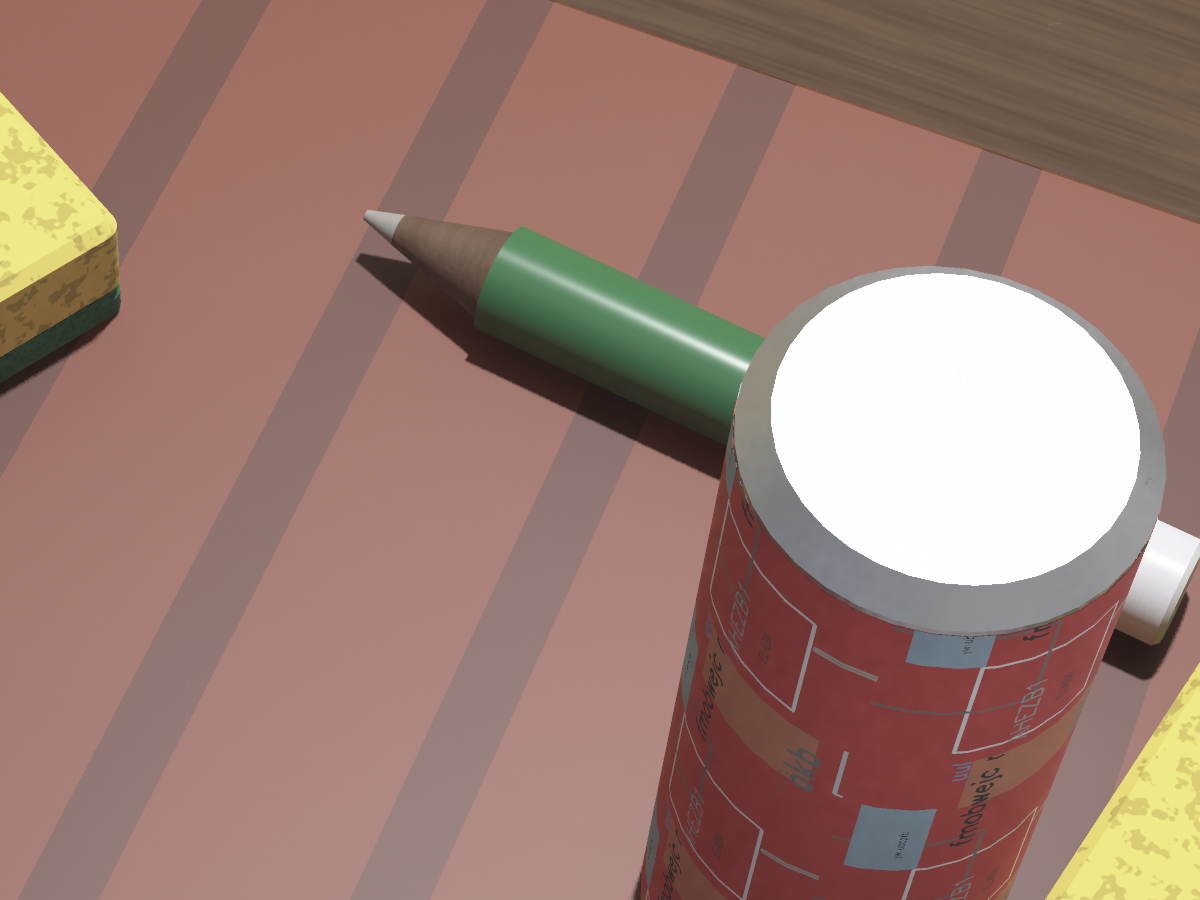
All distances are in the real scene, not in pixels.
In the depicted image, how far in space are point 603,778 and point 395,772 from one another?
32 millimetres

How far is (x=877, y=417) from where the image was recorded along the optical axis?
0.44m

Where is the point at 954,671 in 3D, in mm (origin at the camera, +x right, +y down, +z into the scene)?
(42, 27, 435)

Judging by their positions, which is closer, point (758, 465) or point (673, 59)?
point (758, 465)

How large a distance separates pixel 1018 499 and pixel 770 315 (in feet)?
0.59

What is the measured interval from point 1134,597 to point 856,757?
0.409 ft

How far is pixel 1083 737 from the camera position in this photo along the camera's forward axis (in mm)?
571

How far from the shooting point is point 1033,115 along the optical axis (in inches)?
56.70

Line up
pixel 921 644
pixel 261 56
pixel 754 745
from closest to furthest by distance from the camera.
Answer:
pixel 921 644 → pixel 754 745 → pixel 261 56

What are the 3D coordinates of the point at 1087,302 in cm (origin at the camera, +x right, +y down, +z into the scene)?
(8.3, -2.5, 61.7)

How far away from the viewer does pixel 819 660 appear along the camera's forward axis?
0.44 metres

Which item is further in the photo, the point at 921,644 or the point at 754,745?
the point at 754,745

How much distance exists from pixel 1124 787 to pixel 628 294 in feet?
0.39

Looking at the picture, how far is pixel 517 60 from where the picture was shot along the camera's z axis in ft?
2.08

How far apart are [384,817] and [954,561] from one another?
15.2 cm

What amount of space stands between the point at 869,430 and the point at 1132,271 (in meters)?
0.20

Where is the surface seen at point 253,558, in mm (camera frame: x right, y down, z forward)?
(-55, 17, 576)

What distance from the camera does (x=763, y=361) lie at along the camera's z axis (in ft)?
1.46

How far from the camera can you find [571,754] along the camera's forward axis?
0.56 metres

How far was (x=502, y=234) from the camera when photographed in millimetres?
595

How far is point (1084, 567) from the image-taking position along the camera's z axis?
16.95 inches

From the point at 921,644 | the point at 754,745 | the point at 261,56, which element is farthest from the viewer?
the point at 261,56

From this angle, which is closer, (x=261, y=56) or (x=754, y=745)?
(x=754, y=745)
